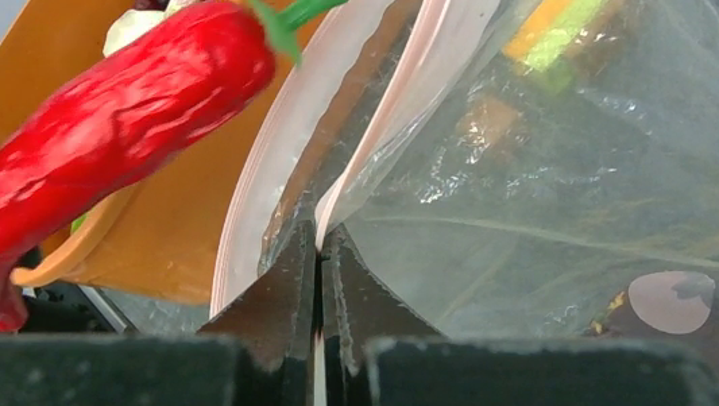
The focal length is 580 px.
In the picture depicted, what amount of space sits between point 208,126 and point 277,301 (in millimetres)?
56

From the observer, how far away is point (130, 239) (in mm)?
331

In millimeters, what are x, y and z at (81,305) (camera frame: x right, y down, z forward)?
(-258, 95, 531)

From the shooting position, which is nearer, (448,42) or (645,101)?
(448,42)

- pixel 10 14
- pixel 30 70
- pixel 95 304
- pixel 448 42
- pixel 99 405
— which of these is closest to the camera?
pixel 99 405

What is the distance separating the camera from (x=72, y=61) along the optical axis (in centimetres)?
50.9

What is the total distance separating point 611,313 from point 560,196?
0.219 ft

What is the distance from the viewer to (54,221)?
145 mm

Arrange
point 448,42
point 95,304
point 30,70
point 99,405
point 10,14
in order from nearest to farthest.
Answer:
point 99,405 → point 448,42 → point 30,70 → point 95,304 → point 10,14

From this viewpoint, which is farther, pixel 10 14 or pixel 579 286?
pixel 10 14

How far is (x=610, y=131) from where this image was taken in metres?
0.337

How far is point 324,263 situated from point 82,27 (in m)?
0.490

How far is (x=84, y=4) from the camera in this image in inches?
19.61

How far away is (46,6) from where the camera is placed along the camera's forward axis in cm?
47.8

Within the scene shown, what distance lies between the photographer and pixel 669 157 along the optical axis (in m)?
0.334

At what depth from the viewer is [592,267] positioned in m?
0.330

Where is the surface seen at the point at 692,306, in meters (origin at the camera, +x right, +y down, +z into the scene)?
(0.170, 0.052, 0.310)

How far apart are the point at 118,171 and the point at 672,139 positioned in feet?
1.017

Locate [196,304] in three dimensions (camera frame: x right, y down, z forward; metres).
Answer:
(-0.123, 0.075, 0.436)

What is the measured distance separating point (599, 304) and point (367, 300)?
0.265 m

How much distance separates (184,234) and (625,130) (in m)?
0.270

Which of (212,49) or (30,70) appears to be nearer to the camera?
(212,49)

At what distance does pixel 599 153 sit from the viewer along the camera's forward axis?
33.4cm
